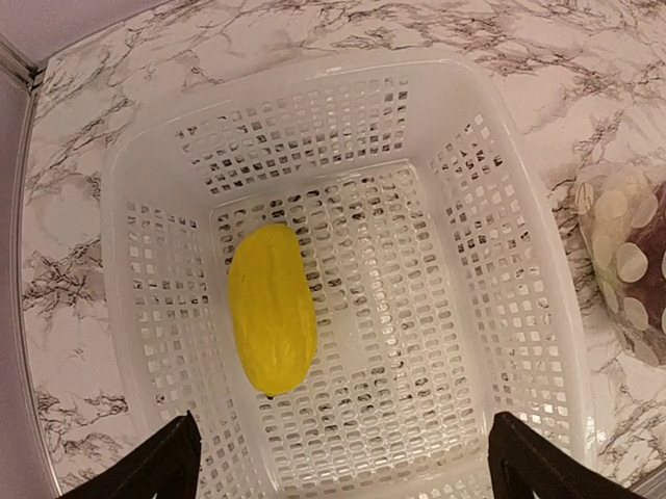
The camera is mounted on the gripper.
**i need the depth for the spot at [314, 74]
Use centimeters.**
19.9 cm

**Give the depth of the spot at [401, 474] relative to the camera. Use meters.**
0.254 m

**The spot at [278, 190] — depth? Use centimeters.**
29.0 cm

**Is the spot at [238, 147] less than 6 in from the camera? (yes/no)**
no

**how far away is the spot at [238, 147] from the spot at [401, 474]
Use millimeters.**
291 mm

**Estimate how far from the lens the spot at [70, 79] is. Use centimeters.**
32.9 cm

